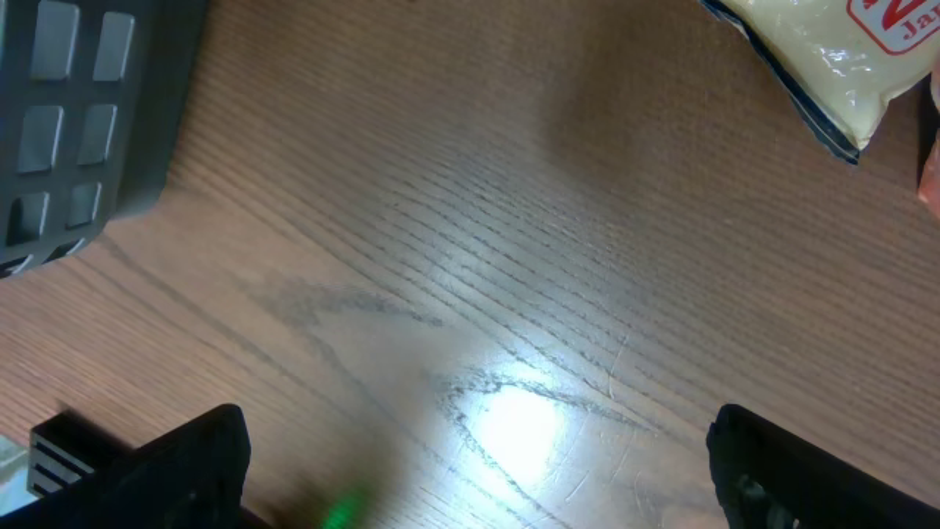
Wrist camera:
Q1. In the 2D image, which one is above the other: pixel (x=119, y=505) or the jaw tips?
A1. The jaw tips.

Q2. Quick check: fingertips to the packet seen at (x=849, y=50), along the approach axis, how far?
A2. 7.4 cm.

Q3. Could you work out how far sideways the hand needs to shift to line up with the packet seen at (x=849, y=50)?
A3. Right: 10.5 cm.

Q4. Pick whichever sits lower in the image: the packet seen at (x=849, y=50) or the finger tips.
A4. The finger tips.

